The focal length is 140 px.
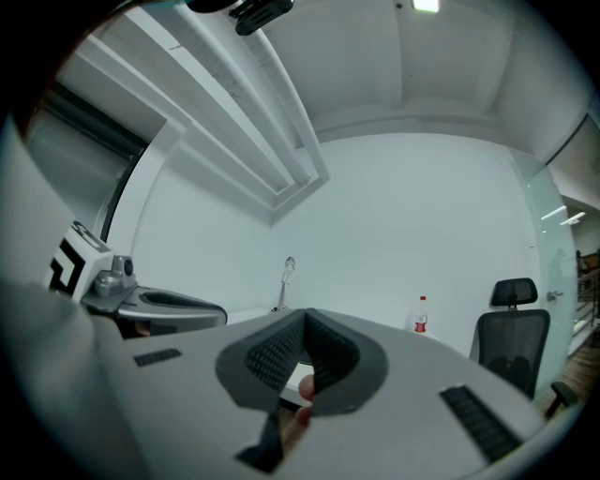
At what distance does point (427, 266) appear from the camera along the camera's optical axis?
695 mm

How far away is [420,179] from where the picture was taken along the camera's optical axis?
82.8 centimetres

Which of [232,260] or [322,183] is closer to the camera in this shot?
[232,260]

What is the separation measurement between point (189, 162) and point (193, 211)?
0.285 meters

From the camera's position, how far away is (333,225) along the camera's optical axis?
1.024 m

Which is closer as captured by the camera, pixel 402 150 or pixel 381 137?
pixel 402 150

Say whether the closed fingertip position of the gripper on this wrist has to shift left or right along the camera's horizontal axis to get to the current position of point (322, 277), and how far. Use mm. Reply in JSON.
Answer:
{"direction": "right", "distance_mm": 152}

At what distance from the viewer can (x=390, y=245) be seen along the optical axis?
82.7 cm

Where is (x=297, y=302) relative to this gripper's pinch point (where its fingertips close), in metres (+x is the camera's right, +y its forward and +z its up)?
(-0.024, 0.871, -0.407)

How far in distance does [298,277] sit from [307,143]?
3.058 ft

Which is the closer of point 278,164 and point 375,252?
point 375,252

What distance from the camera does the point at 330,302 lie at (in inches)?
34.90

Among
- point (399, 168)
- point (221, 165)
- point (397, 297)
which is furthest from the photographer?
point (399, 168)

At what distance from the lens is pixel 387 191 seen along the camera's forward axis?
916 mm

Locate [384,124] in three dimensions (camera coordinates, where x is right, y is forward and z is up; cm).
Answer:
(94.0, 121.0, 130.6)

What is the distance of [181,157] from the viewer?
0.566 m

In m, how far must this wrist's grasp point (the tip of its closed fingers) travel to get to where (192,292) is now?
0.818

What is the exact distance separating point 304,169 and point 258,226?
1.998 ft

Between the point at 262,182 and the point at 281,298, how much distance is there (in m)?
0.957

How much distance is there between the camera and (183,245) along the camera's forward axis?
0.608 metres

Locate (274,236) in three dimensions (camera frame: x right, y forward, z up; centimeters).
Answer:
(-24.2, 121.9, 2.0)

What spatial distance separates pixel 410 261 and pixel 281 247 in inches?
36.75

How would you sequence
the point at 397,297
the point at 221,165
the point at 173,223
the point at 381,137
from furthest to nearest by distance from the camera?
1. the point at 381,137
2. the point at 221,165
3. the point at 397,297
4. the point at 173,223

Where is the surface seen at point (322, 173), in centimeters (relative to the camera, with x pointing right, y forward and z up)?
(17.2, 109.3, 53.4)

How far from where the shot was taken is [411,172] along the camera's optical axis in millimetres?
872

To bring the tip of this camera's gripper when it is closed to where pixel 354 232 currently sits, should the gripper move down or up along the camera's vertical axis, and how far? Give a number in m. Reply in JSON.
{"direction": "up", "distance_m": 0.095}

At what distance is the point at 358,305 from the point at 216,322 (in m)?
0.885
